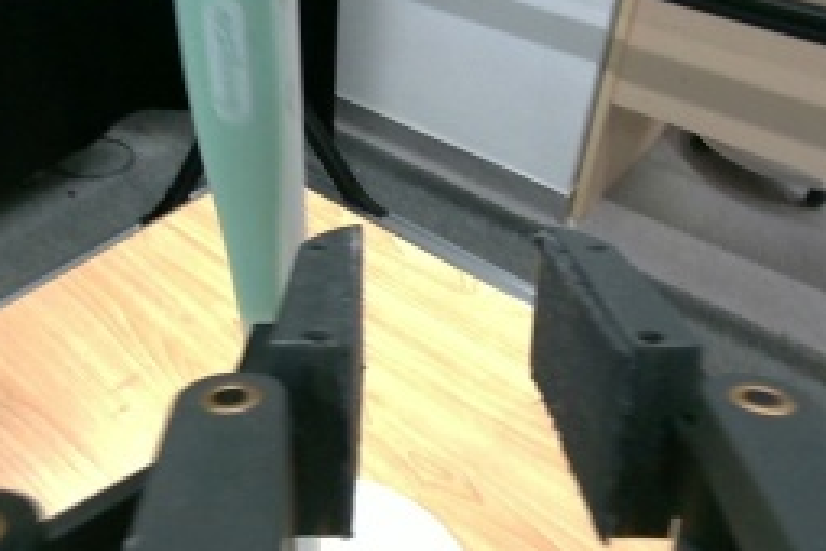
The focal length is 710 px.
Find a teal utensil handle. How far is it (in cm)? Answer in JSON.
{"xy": [238, 59], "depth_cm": 11.4}
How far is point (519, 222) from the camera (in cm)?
171.7
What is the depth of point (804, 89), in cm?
127.0
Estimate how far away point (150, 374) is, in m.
0.550
